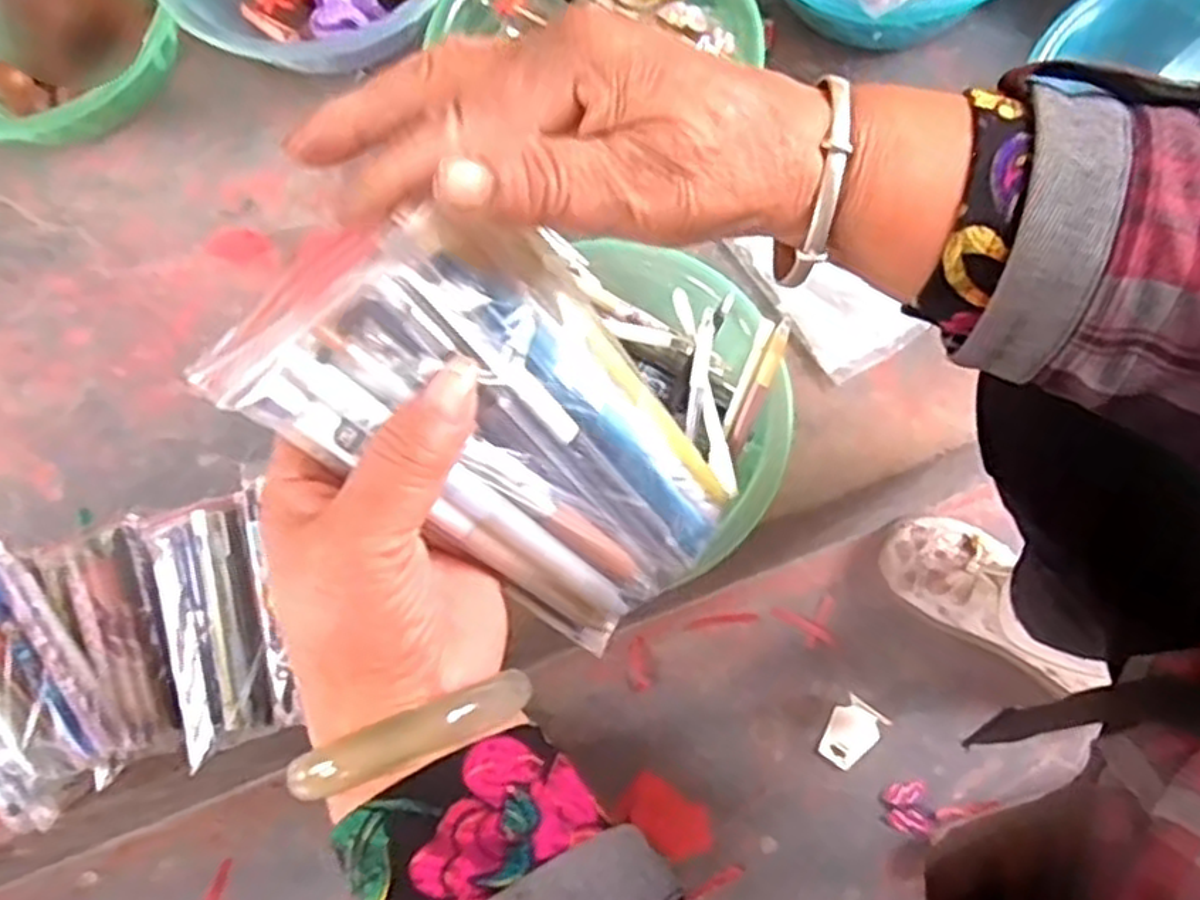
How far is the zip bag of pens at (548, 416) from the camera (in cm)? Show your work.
Edge pixels: (288, 267), (711, 540)
Physical size ≈ 16.4 cm
Size in the image = √((711 − 288)² + (540 − 267)²) = 503 px
Focal length ≈ 900 px
Depth = focal length × physical size / size in the image = 900 × 16.4 / 503 = 29.3 cm
